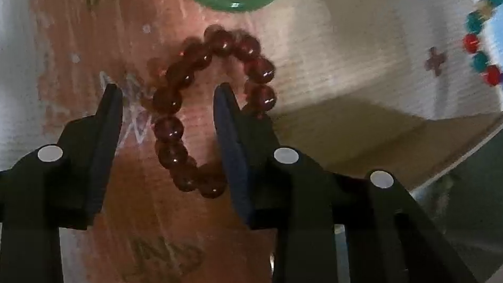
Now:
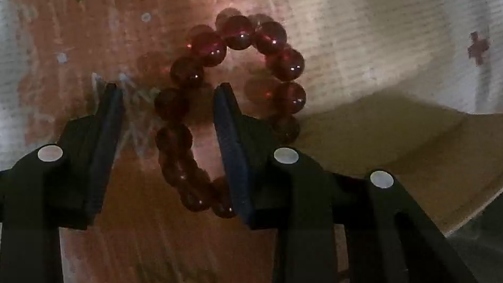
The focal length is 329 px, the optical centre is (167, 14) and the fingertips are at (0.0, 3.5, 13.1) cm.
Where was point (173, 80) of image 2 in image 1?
[168, 81]
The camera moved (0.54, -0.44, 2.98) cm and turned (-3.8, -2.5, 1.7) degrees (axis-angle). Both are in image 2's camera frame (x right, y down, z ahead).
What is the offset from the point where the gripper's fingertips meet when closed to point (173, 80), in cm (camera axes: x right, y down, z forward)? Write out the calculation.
Same point in image 1: (168, 81)
Lens distortion: small
Corrected for the turn = (168, 81) rotated by (3.8, 2.5, -1.7) degrees = (184, 58)
Parallax in y = 58 - 80 = -22 px
Pixels from centre = 58 - 14 = 44 px
Depth = (focal length · move down - pixels from centre · move ahead) / parallax = (329 · (-0.44) - 44 · 2.98) / (-22) = (-144.76 - 131.12) / (-22) = -275.88 / (-22) = 12.5 cm
Right of the camera = (x - centre x) · depth / focal length = (173 - 167) · 12.5 / 329 = 0.2 cm
Down from the camera = (y - centre y) · depth / focal length = (80 - 14) · 12.5 / 329 = 2.5 cm
From the fingertips = (right, down, depth) - fingertips = (0.2, 2.5, 12.5) - (0.0, 3.5, 13.1) = (0.2, -1.0, -0.6) cm
Is that point where the fingertips would close? maybe
